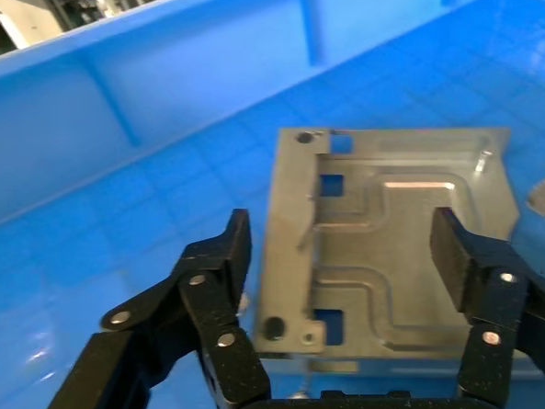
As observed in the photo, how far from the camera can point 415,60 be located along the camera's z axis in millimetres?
357

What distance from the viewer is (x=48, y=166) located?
11.78 inches

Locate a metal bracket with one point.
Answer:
(381, 245)

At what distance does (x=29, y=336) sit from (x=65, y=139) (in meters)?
0.132

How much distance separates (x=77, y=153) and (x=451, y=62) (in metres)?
0.319

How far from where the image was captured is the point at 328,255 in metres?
0.224

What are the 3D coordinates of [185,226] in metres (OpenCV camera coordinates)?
(-0.057, 0.015, 0.273)

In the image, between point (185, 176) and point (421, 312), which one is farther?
point (185, 176)

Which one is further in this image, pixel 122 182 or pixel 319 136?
pixel 122 182

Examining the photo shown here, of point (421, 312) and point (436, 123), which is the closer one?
point (421, 312)

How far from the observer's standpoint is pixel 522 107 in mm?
293

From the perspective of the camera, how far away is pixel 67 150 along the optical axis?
298mm

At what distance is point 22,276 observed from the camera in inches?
10.68

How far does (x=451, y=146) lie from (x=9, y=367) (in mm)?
289

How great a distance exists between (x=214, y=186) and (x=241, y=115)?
3.21 inches

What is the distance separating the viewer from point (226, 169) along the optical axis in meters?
0.303

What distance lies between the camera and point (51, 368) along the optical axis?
0.734 ft

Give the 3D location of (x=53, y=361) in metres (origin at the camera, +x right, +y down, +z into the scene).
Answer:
(-0.117, 0.085, 0.226)
